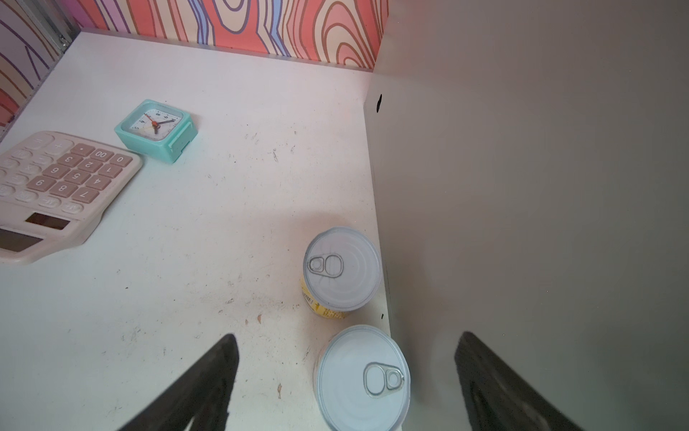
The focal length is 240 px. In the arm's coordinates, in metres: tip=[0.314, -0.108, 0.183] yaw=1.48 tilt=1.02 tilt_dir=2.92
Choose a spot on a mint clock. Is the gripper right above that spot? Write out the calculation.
Mint clock: at (156, 130)
Spot straight below the gripper: (309, 361)
Error right in the picture ≈ -0.205 m
Error up in the picture ≈ 0.229 m
Picture right, in the arm's axes = (cos(yaw), sin(yaw)) = (cos(1.48), sin(1.48)) = (0.091, 0.996)
Picture up, in the arm's axes = (-sin(yaw), cos(yaw)) = (-0.996, 0.091)
Move = error right * picture right + error up * picture up = -0.205 * (0.091, 0.996) + 0.229 * (-0.996, 0.091) = (-0.247, -0.183) m
Target = tip + move = (0.314, -0.108) + (-0.247, -0.183) = (0.067, -0.291) m
Distance to move = sqrt((-0.247)^2 + (-0.183)^2) = 0.307 m
Lined up (within 0.02 m)? 0.307 >= 0.02, so no
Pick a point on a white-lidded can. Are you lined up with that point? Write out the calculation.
White-lidded can: at (362, 380)
Spot straight below the gripper: (309, 361)
Error right in the picture ≈ 0.036 m
Error up in the picture ≈ -0.015 m
Picture right, in the arm's axes = (cos(yaw), sin(yaw)) = (cos(1.48), sin(1.48)) = (0.091, 0.996)
Picture up, in the arm's axes = (-sin(yaw), cos(yaw)) = (-0.996, 0.091)
Move = error right * picture right + error up * picture up = 0.036 * (0.091, 0.996) + (-0.015) * (-0.996, 0.091) = (0.018, 0.034) m
Target = tip + move = (0.314, -0.108) + (0.018, 0.034) = (0.332, -0.074) m
Distance to move = sqrt(0.018^2 + 0.034^2) = 0.038 m
Lined up (within 0.02 m)? 0.038 >= 0.02, so no
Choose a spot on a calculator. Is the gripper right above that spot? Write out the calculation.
Calculator: at (63, 174)
Spot straight below the gripper: (309, 361)
Error right in the picture ≈ -0.274 m
Error up in the picture ≈ 0.163 m
Picture right, in the arm's axes = (cos(yaw), sin(yaw)) = (cos(1.48), sin(1.48)) = (0.091, 0.996)
Picture up, in the arm's axes = (-sin(yaw), cos(yaw)) = (-0.996, 0.091)
Move = error right * picture right + error up * picture up = -0.274 * (0.091, 0.996) + 0.163 * (-0.996, 0.091) = (-0.187, -0.258) m
Target = tip + move = (0.314, -0.108) + (-0.187, -0.258) = (0.127, -0.366) m
Distance to move = sqrt((-0.187)^2 + (-0.258)^2) = 0.319 m
Lined up (within 0.02 m)? 0.319 >= 0.02, so no
